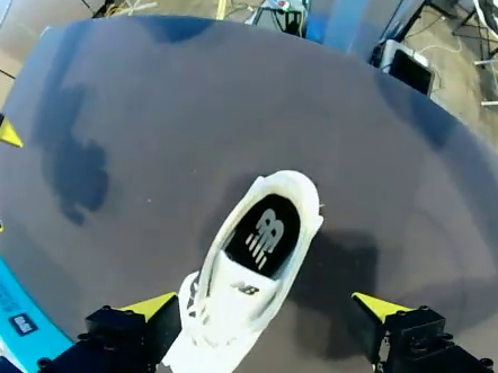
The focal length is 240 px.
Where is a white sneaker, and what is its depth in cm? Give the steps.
Pixel: (229, 300)
Edges: (207, 254), (281, 304)
Span in the image = sqrt((281 - 207)^2 + (304 - 254)^2) = 89 px
Real span ≈ 7.5 cm
Depth = focal length * real span / span in the image = 240 * 7.5 / 89 = 20.2 cm
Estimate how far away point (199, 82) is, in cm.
30.0
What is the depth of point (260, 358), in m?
0.278
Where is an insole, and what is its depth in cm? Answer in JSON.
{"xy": [264, 240], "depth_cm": 24.4}
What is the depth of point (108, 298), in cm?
28.9
